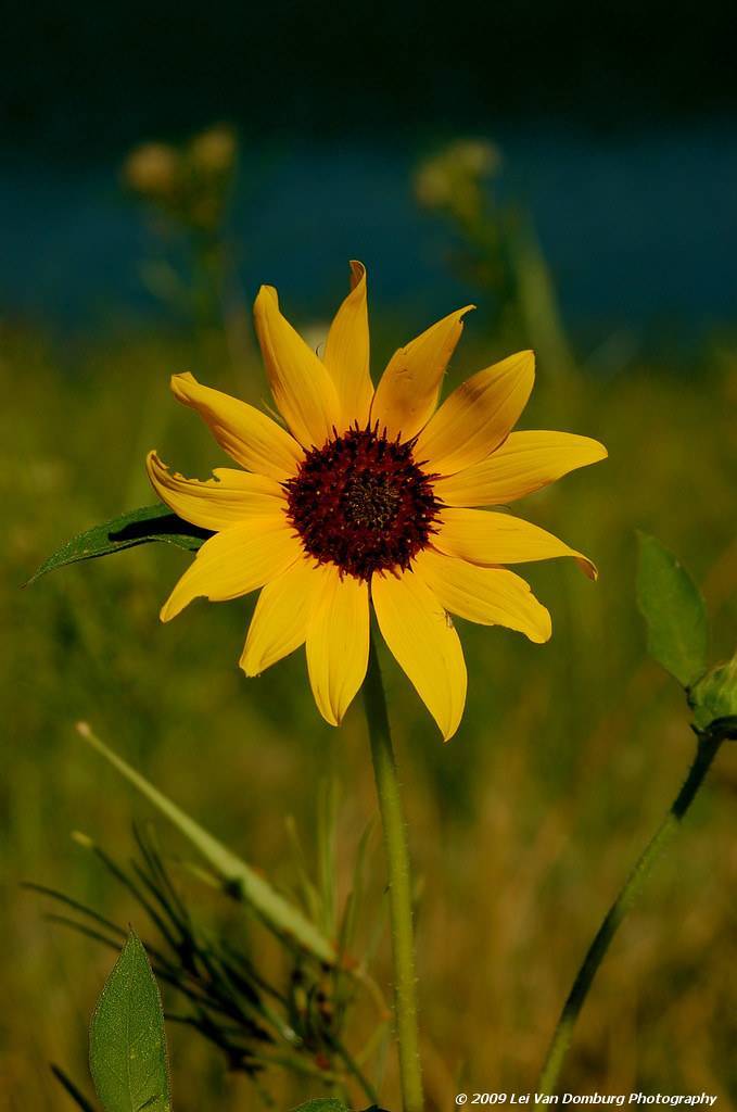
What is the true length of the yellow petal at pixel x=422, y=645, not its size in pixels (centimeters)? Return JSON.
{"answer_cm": 2.8}
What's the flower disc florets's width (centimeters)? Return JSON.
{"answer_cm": 2.4}
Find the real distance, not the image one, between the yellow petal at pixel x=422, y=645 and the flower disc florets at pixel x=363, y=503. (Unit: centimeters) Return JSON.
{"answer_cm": 3.1}
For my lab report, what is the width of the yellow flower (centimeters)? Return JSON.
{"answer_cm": 7.5}
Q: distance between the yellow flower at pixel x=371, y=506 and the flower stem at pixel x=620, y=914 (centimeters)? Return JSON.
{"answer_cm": 8.1}
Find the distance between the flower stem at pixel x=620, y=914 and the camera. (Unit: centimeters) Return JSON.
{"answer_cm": 25.7}
